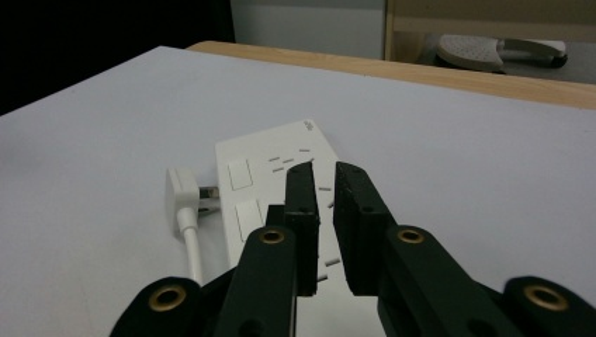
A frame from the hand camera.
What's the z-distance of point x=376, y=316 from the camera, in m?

It's 0.130 m away.

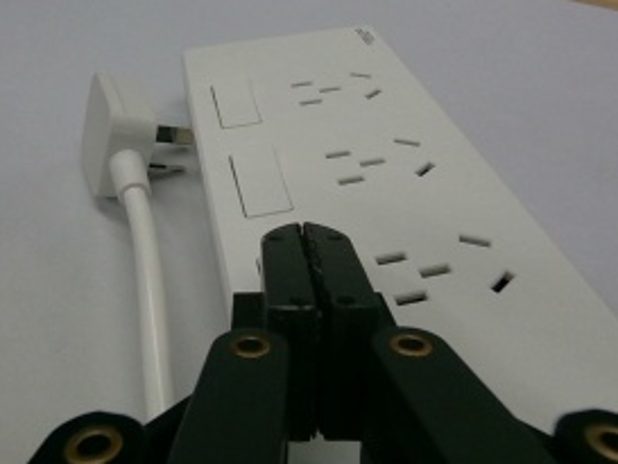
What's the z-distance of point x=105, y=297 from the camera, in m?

It's 0.144 m away.

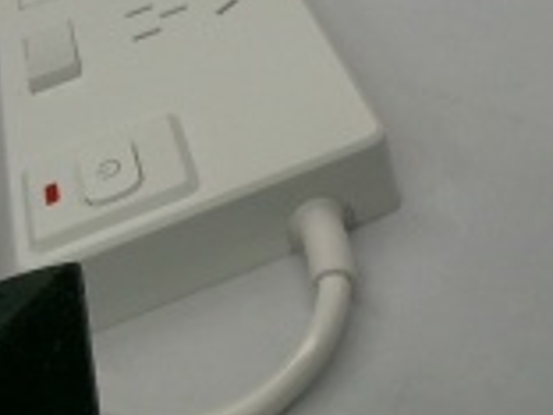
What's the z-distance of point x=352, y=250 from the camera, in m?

It's 0.183 m away.

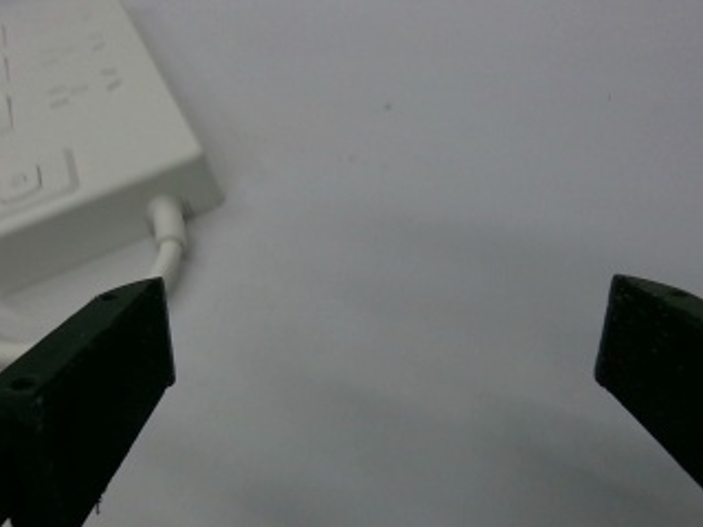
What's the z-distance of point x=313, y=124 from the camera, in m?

It's 0.213 m away.

